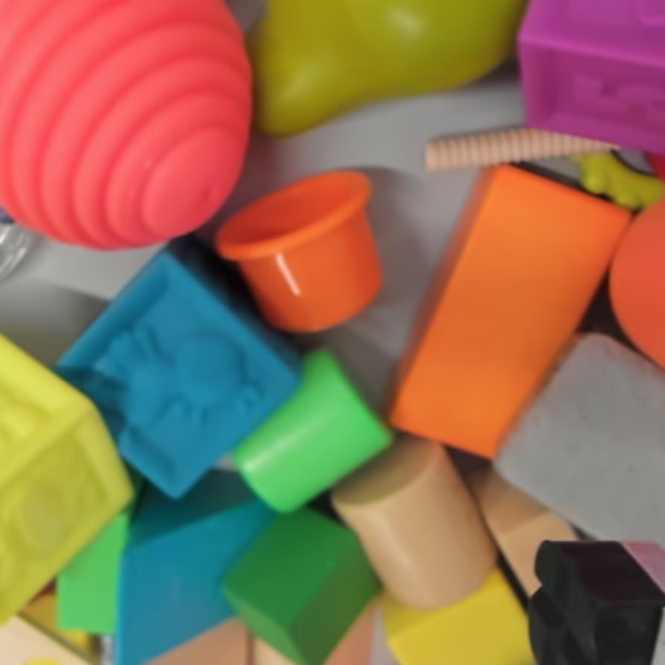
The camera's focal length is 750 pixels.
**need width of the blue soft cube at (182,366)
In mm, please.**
Just about 57mm.

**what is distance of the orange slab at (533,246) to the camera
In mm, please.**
Estimated at 237mm.

